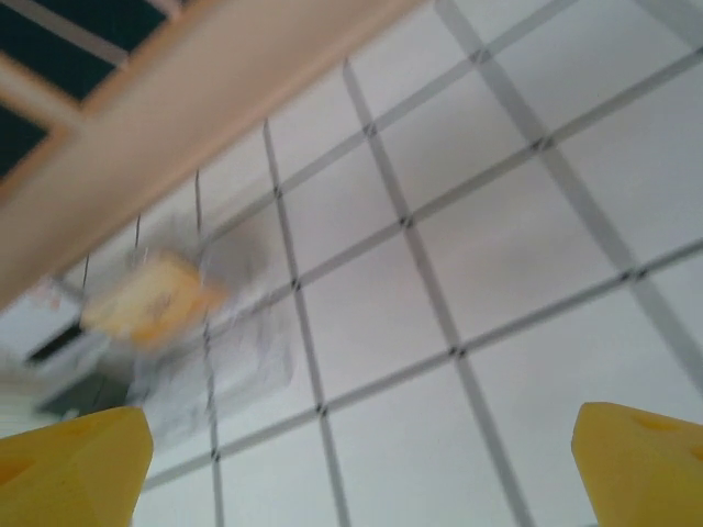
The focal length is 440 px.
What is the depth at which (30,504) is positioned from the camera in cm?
6.2

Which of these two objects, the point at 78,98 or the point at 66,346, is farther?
the point at 78,98

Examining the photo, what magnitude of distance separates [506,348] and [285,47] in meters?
0.35

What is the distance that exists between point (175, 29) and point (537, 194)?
1.124ft

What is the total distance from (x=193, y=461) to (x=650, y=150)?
0.37 meters

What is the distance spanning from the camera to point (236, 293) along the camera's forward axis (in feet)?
1.22

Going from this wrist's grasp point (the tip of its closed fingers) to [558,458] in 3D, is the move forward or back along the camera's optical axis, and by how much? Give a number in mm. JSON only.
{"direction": "forward", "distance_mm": 116}

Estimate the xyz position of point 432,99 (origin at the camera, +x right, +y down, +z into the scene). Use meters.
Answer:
(0.063, -0.131, 0.335)

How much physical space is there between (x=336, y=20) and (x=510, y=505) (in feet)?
1.35

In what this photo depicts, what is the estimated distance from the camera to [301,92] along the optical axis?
0.43 meters

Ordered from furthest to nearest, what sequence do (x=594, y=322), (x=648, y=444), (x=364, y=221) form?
(x=364, y=221) → (x=594, y=322) → (x=648, y=444)

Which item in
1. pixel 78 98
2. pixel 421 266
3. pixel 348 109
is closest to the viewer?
pixel 421 266

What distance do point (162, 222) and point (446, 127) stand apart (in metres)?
0.33

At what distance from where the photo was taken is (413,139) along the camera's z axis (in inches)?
13.01

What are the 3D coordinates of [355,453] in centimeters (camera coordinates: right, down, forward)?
(0.3, 11.4, 26.5)

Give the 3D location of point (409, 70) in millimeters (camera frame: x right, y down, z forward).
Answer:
(48, -165, 361)

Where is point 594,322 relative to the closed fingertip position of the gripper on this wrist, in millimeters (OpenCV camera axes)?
(124, -6, 129)

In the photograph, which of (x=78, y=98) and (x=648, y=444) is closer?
(x=648, y=444)

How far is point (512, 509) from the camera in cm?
21.1

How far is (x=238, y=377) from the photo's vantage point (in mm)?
336

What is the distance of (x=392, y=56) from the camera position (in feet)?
1.24

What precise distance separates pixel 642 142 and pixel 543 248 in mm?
80

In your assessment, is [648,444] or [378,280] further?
[378,280]

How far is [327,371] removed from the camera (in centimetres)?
29.7

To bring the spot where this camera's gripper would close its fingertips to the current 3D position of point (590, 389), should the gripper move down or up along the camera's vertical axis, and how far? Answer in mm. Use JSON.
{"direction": "down", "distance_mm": 25}

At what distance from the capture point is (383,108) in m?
0.36

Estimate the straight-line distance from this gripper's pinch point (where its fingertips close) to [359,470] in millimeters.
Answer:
188
